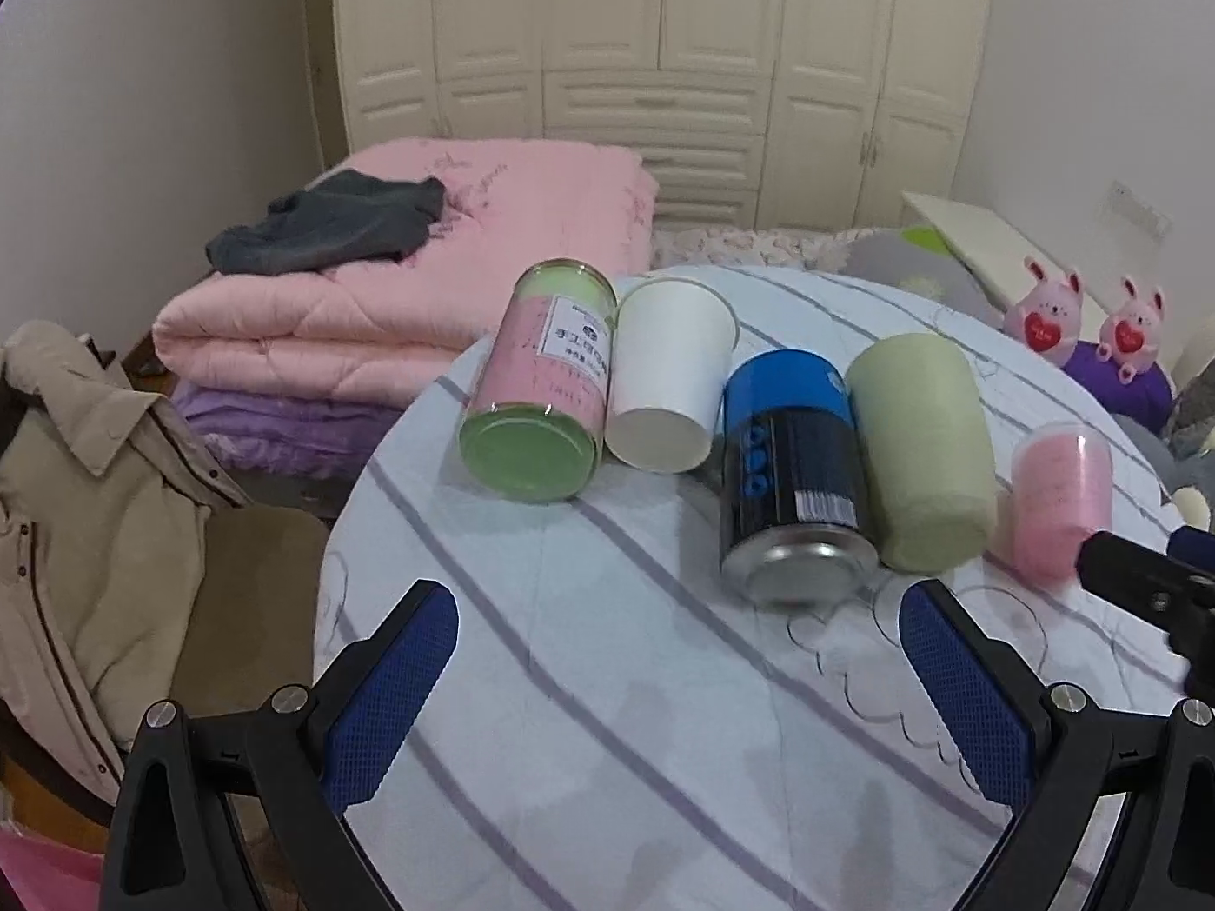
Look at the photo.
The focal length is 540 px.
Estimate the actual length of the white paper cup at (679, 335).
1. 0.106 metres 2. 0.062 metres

1

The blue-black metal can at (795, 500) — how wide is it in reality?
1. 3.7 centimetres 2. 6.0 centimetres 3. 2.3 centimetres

2

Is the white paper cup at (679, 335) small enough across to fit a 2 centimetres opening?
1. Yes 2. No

2

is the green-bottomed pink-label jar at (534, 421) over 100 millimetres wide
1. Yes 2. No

2

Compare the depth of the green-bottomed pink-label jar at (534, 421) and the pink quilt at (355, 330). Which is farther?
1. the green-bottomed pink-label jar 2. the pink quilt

2

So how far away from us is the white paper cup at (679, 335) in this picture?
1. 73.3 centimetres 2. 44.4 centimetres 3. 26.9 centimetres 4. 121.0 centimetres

3

